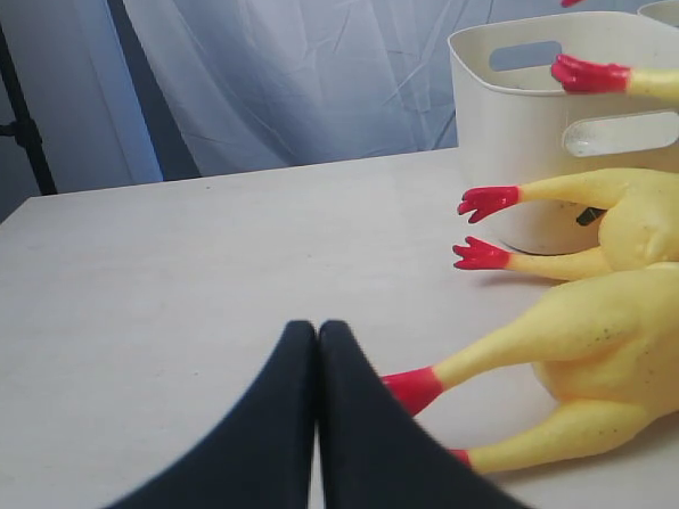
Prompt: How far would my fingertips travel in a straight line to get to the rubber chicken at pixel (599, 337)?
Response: 212 millimeters

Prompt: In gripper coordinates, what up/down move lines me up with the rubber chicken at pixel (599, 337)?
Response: down by 84 millimeters

